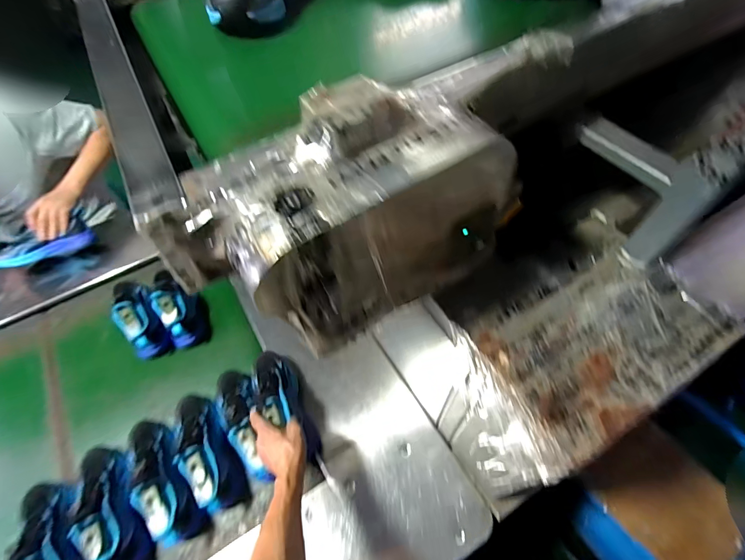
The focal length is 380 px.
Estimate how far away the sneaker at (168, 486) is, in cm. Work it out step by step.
Edges: (135, 425), (184, 541)
Actual size parallel to the image plane ~ 25.8 cm
Apparent size = sqrt((184 - 135)**2 + (541 - 425)**2) = 126 px
Distance = focal length * actual size / apparent size = 380 * 25.8 / 126 = 77.8 cm
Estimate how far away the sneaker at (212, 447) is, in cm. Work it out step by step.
Edges: (181, 398), (232, 507)
Actual size parallel to the image plane ~ 25.2 cm
Apparent size = sqrt((232 - 181)**2 + (507 - 398)**2) = 120 px
Distance = focal length * actual size / apparent size = 380 * 25.2 / 120 = 79.8 cm
